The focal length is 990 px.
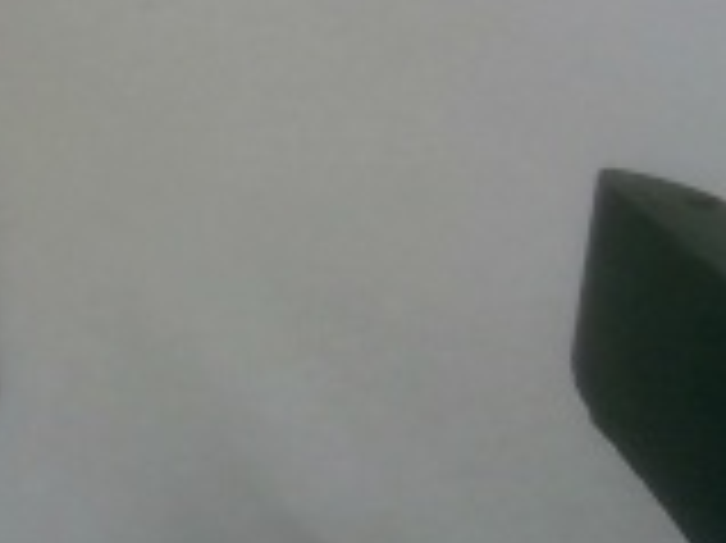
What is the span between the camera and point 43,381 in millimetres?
162

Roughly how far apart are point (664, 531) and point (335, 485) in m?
0.048

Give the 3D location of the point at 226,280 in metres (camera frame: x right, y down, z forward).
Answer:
(-0.025, 0.002, 0.180)

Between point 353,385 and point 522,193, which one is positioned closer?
point 353,385

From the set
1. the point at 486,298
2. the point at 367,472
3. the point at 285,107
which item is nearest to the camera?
the point at 367,472

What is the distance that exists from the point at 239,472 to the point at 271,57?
0.104 meters

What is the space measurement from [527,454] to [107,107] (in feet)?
0.363

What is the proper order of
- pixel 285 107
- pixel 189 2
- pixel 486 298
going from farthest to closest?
pixel 189 2 > pixel 285 107 > pixel 486 298

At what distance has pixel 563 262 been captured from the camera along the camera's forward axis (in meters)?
0.192

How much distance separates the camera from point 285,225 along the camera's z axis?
0.190 metres

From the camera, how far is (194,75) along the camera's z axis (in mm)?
217

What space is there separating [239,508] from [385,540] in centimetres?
2.2

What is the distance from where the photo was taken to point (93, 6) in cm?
23.0

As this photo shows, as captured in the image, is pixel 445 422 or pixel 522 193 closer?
pixel 445 422

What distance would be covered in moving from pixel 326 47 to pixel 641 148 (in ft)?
0.233

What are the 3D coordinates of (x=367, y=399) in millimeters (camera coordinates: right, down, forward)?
(0, 21, 168)

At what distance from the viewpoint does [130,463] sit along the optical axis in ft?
0.509

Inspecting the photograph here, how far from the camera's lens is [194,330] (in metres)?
0.173

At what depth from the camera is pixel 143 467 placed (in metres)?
0.155

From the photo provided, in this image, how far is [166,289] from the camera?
17.8 centimetres

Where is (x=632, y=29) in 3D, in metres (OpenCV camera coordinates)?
(0.062, -0.057, 0.241)

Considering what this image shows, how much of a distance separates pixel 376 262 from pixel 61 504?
0.234 ft
